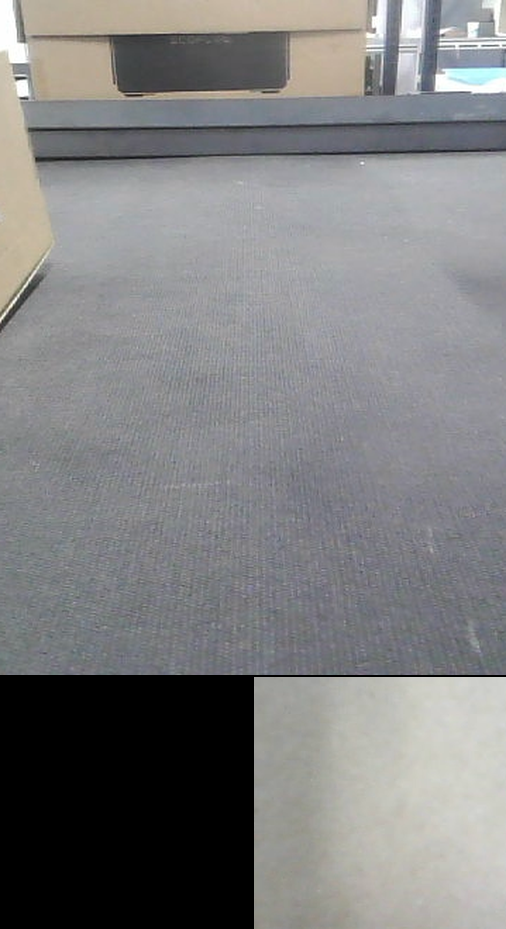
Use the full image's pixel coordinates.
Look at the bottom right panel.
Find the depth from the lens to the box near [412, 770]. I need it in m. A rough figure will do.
Somewhere near 0.08 metres.
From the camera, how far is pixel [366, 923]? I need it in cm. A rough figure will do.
Roughly 8 centimetres from the viewpoint.
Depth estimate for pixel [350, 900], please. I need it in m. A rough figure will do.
It's 0.08 metres away.
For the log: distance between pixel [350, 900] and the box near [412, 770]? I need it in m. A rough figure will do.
Estimated: 0.02 metres.
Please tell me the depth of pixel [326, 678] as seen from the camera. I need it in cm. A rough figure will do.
8 centimetres or so.
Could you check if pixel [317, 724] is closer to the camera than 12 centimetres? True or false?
True.
